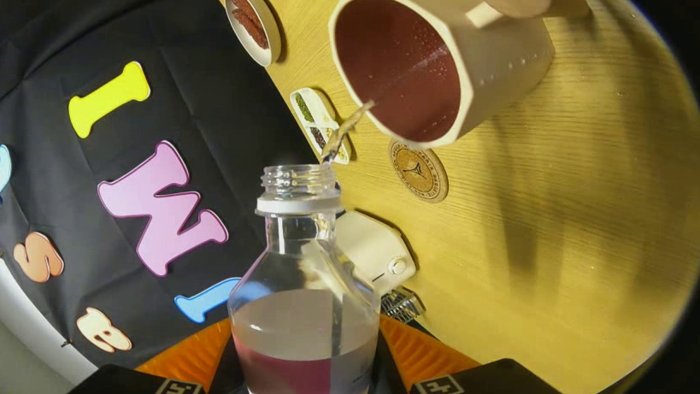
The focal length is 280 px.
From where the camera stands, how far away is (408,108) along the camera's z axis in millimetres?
155

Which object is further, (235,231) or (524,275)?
(235,231)

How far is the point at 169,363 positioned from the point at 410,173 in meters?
0.332

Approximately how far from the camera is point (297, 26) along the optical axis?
1.112ft

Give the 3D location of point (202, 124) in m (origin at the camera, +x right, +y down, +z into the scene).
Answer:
(-0.388, -0.227, 0.650)

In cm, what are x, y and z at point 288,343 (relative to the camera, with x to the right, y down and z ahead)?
(-2.0, 5.9, 8.4)

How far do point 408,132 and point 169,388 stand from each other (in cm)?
16.5

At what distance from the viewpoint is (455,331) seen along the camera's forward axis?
21.29 inches

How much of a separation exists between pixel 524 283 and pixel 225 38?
927mm

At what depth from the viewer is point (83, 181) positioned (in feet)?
1.792

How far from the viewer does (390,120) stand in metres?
0.153

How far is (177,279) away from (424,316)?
2.403 feet

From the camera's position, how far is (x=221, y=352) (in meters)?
0.090

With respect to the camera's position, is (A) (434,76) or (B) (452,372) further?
(A) (434,76)

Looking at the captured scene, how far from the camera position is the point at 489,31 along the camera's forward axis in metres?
0.078

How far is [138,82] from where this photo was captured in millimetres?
570

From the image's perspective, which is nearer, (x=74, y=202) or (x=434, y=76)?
(x=434, y=76)
